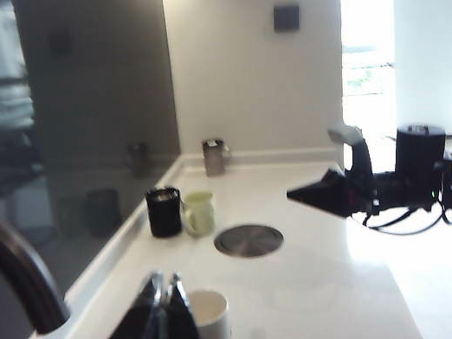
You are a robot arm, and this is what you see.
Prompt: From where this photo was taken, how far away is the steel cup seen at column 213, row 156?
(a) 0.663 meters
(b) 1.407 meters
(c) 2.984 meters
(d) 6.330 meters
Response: b

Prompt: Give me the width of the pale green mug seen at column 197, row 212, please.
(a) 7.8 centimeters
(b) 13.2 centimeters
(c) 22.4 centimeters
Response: a

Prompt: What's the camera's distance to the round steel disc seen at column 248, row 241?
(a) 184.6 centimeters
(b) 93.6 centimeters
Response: b

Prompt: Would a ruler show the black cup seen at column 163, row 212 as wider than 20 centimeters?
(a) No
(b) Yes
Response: a

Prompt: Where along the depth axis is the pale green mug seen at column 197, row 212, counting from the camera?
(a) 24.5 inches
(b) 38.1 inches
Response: b

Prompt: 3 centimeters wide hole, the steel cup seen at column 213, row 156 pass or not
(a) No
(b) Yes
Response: a

